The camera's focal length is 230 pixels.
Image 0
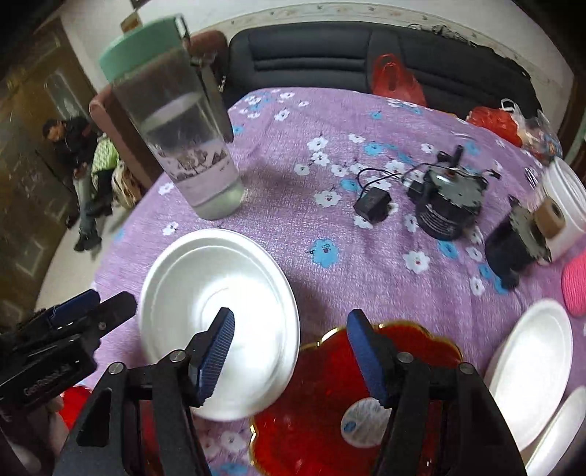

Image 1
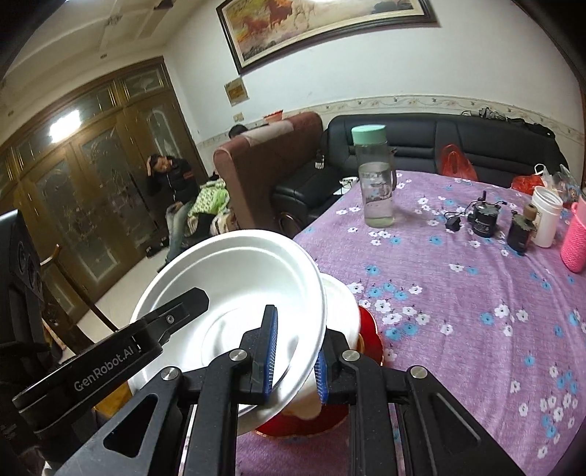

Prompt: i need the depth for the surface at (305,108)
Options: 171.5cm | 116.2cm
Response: 171.5cm

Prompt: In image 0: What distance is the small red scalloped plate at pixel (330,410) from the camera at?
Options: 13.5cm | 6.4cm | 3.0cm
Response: 13.5cm

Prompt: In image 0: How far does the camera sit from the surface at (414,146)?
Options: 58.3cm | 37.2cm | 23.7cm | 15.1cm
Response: 23.7cm

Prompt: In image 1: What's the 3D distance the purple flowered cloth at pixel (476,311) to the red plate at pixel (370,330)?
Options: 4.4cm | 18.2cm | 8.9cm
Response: 18.2cm

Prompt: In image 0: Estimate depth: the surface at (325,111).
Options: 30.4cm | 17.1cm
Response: 30.4cm

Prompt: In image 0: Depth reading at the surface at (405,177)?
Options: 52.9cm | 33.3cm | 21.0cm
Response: 21.0cm

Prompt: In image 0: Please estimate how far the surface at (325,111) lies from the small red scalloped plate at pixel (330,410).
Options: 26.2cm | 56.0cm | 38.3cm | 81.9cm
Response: 38.3cm

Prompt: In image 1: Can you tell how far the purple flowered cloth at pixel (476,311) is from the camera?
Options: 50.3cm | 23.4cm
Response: 23.4cm

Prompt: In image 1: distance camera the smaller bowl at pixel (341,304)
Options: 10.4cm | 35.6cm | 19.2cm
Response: 19.2cm

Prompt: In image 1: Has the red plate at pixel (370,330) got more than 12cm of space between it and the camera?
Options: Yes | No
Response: Yes

